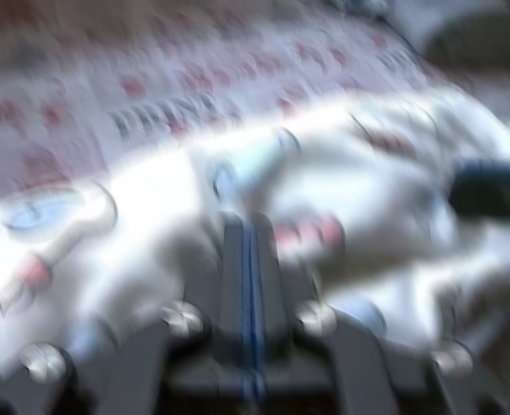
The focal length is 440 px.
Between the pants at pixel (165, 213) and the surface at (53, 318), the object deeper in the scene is the pants at pixel (165, 213).
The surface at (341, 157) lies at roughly 15 cm from the camera.
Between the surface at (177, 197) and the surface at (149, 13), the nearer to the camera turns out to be the surface at (177, 197).
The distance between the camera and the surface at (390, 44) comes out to 29 cm.
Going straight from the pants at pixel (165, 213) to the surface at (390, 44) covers 23 cm.
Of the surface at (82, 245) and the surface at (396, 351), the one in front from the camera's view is the surface at (396, 351).
